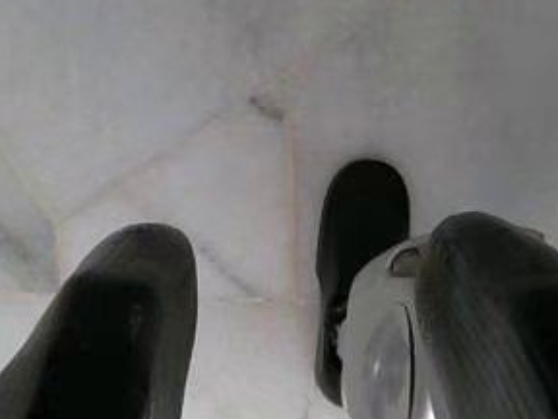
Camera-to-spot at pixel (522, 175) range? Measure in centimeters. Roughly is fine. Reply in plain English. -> 65 cm.
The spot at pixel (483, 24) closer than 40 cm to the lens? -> No.
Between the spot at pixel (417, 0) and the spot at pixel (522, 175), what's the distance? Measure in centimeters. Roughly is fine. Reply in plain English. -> 16 cm or so.
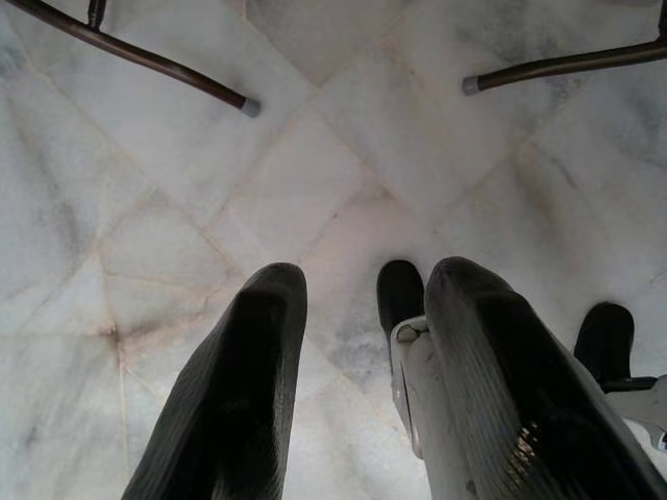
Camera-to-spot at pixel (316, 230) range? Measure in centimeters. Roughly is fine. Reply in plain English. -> 67 cm.
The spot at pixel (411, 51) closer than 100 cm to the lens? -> Yes.
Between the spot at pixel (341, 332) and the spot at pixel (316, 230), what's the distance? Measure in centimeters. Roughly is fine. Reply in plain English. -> 16 cm or so.
